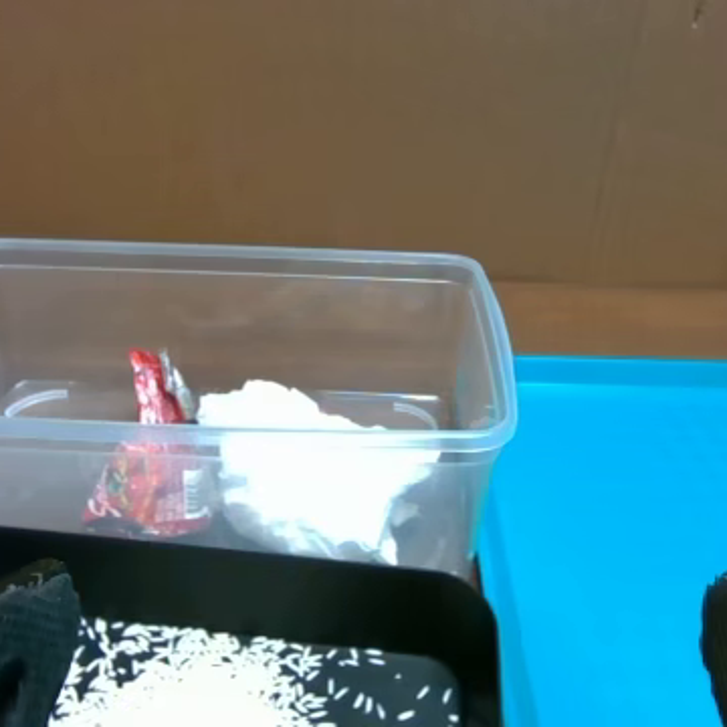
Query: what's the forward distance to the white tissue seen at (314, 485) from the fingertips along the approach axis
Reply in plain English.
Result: 5.5 in more.
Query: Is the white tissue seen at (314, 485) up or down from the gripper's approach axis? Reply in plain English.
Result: For pointing at the white tissue seen at (314, 485), the required vertical shift in gripper coordinates is down.
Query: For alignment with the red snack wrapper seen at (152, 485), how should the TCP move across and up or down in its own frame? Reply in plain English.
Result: It's 3.7 in to the left and 3.3 in down.
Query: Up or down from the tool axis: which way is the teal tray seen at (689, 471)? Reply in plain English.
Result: To aim directly at the teal tray seen at (689, 471), the end effector must shift, in its own frame, down.
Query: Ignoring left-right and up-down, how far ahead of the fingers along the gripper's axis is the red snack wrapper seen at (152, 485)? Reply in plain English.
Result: Looks like 5.5 in.
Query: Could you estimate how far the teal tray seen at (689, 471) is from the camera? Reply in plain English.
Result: The depth is 15.0 in.
